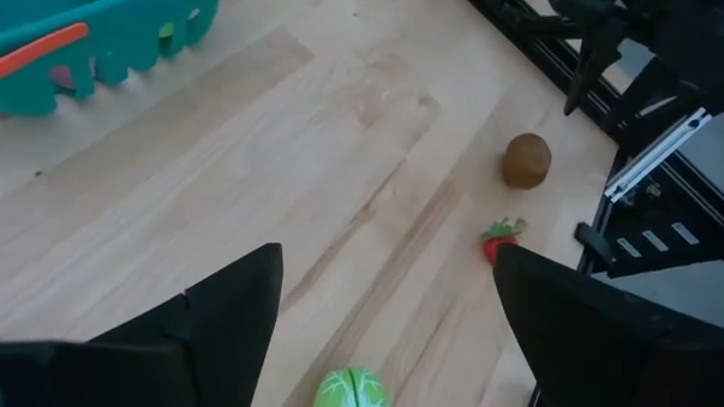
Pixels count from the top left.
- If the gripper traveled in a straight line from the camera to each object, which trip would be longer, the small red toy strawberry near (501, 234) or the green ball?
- The small red toy strawberry
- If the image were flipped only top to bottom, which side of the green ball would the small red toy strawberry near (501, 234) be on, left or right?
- Right
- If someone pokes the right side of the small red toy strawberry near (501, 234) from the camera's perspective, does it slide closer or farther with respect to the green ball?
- Closer
